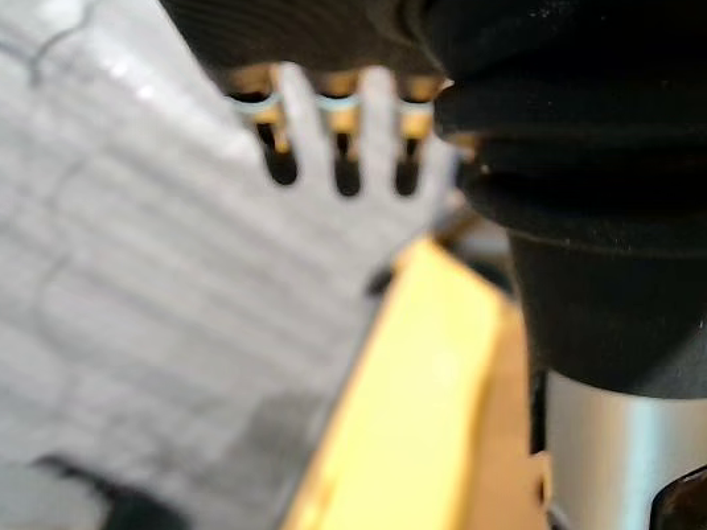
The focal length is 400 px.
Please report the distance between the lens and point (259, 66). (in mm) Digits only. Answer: 102
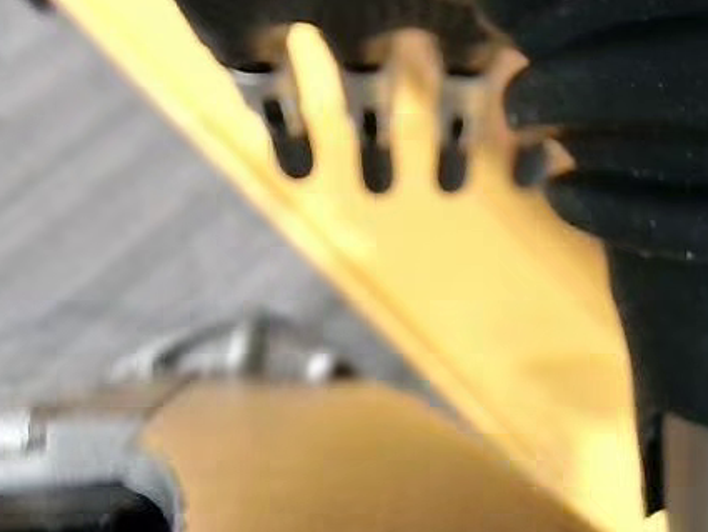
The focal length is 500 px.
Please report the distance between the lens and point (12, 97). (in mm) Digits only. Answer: 577
